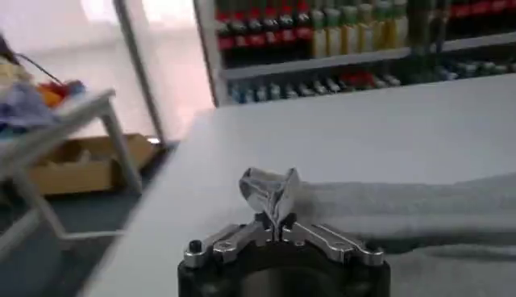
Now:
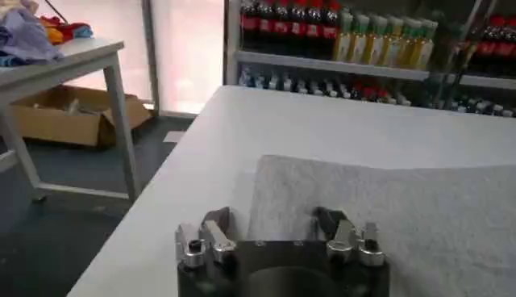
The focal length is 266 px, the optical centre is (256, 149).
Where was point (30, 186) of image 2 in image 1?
[56, 239]
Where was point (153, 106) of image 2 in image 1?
[158, 140]
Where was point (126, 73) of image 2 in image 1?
[126, 113]
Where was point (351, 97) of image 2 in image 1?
[339, 89]
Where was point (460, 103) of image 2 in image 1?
[450, 69]
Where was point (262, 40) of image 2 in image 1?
[242, 55]
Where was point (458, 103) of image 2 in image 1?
[448, 70]
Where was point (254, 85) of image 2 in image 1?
[244, 99]
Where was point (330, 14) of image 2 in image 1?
[301, 16]
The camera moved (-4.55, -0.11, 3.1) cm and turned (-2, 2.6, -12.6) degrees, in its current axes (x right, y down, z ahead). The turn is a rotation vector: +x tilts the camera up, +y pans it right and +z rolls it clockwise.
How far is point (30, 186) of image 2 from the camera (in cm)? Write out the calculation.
Same point in image 1: (56, 239)
Lens distortion: small
With the camera's turn undone = (56, 239) rotated by (2, -2.6, 12.6) degrees = (24, 184)
Shift in x = 24 − 30 = -6 px, too small to triangulate
Depth by eye ≈ 115.7 cm
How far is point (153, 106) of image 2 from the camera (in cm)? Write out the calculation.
Same point in image 1: (158, 140)
Lens distortion: small
With the camera's turn undone = (158, 140) rotated by (2, -2.6, 12.6) degrees = (149, 108)
Shift in x = 149 − 153 = -4 px, too small to triangulate
Depth by eye ≈ 201.2 cm
